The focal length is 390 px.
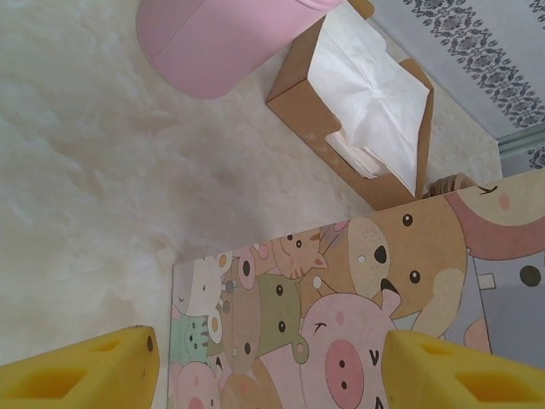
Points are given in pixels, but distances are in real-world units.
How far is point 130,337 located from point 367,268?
0.105 m

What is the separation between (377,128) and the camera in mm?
437

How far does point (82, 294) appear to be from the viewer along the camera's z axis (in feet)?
0.811

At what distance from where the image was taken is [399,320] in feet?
0.480

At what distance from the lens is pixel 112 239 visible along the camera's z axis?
0.881ft

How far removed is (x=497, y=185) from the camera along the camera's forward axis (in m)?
0.128

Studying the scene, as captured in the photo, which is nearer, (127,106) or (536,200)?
(536,200)

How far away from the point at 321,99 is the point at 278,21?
0.386 feet

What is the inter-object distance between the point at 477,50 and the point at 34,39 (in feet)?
2.324

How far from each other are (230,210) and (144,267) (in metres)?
0.093

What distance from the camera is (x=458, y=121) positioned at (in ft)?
2.483

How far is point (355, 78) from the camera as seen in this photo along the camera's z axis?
1.467 ft

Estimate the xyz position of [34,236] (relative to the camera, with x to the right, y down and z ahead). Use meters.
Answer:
(-0.147, 0.020, 0.237)

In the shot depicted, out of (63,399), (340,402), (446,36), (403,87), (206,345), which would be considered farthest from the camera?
(446,36)

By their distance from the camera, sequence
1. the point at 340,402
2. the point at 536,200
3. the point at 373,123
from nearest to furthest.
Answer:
1. the point at 536,200
2. the point at 340,402
3. the point at 373,123

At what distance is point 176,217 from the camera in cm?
30.5

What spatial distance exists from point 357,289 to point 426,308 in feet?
0.101

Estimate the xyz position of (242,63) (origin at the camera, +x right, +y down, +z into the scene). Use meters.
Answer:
(-0.024, -0.112, 0.310)

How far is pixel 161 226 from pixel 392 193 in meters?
0.273

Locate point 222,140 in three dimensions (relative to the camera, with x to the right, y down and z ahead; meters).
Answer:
(-0.046, -0.058, 0.355)

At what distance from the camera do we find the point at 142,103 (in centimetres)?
30.9

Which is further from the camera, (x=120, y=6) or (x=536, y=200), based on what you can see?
(x=120, y=6)

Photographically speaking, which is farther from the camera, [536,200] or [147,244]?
[147,244]
